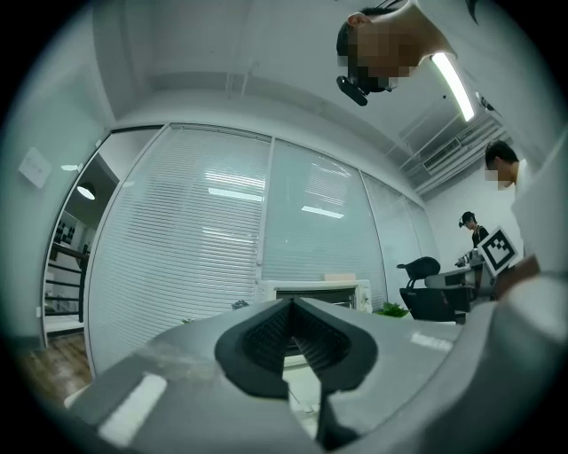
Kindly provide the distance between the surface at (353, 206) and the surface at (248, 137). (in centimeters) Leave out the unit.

113.4

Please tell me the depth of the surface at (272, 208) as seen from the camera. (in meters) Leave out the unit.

0.849

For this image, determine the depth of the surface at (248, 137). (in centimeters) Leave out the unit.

105.3

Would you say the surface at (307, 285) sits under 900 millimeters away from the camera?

yes

